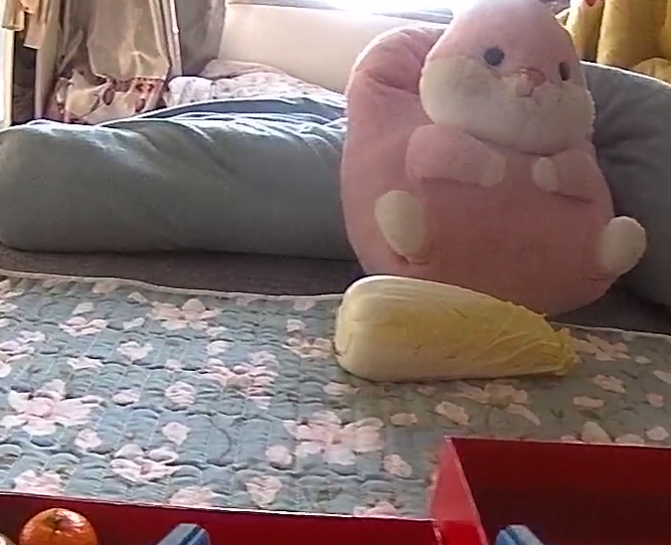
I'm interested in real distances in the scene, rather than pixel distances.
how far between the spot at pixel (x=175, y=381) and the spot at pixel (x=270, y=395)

~75 mm

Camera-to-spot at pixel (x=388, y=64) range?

~808 mm

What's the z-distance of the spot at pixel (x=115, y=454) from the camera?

~442 mm

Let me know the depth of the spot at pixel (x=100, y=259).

~815 mm

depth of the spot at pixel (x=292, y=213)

~843 mm

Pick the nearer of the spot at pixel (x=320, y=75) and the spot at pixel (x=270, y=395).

the spot at pixel (x=270, y=395)

